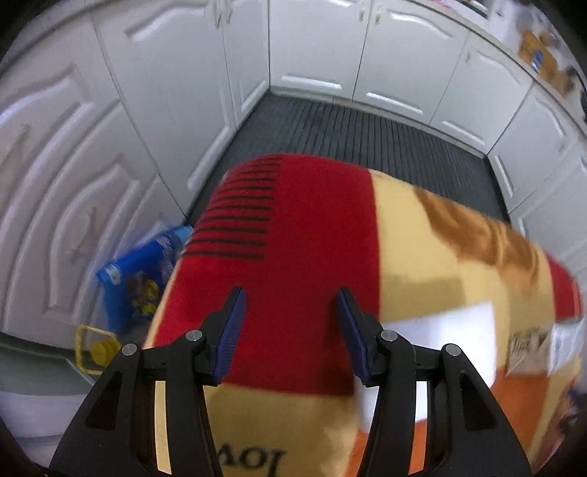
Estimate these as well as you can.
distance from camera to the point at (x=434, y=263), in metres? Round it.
Approx. 0.13 metres
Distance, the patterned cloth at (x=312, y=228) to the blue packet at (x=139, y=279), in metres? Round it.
Approx. 0.43 metres
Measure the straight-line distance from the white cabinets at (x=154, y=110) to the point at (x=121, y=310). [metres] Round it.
Approx. 0.43 metres
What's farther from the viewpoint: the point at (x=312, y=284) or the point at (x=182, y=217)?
The point at (x=182, y=217)
